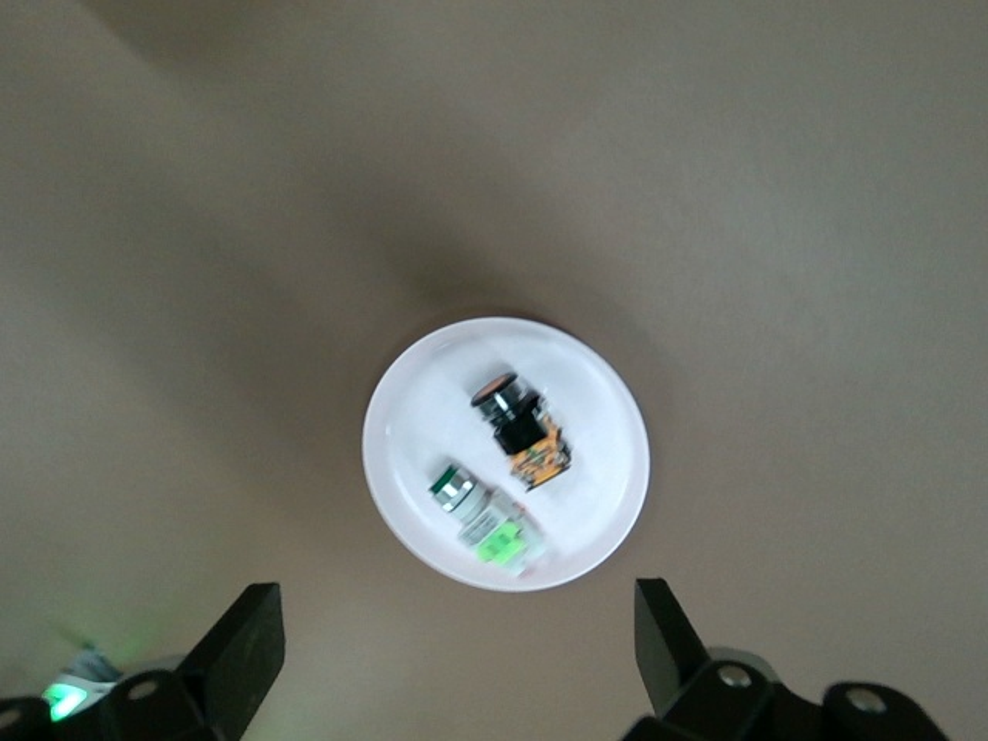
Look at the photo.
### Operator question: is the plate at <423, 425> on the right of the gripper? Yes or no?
No

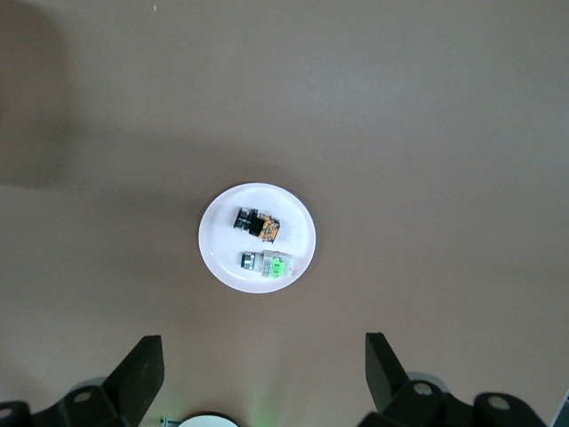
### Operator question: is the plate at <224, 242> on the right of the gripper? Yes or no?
No

